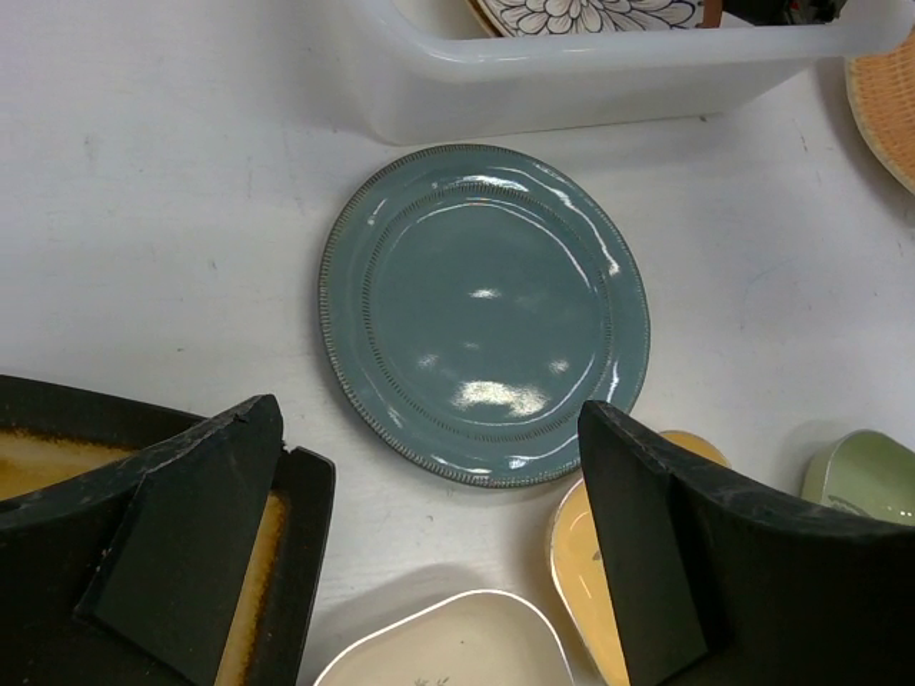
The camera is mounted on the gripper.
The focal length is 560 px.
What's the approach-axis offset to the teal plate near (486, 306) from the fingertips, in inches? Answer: 6.6in
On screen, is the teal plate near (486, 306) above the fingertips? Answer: yes
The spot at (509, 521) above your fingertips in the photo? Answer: no
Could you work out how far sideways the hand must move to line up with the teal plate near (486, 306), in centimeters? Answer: 3.0cm to the right
